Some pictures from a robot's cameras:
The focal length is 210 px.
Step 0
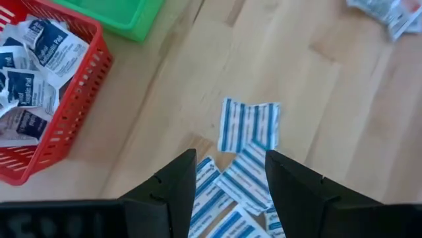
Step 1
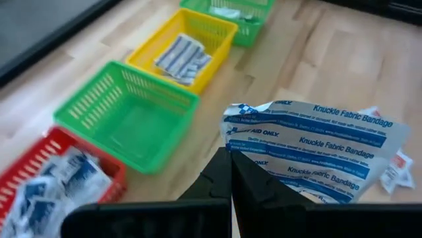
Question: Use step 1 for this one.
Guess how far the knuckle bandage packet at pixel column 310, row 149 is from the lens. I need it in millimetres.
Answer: The knuckle bandage packet at pixel column 310, row 149 sits about 110mm away.

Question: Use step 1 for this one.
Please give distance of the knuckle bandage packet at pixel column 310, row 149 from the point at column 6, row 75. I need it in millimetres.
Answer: 476mm or so.

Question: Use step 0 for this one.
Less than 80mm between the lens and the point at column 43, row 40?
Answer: No.

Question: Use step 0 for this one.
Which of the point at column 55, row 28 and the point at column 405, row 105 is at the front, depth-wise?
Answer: Closer: the point at column 55, row 28

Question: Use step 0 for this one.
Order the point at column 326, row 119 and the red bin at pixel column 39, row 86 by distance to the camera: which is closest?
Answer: It looks like the red bin at pixel column 39, row 86 is nearer.

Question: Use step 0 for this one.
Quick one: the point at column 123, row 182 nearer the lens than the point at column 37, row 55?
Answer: No.

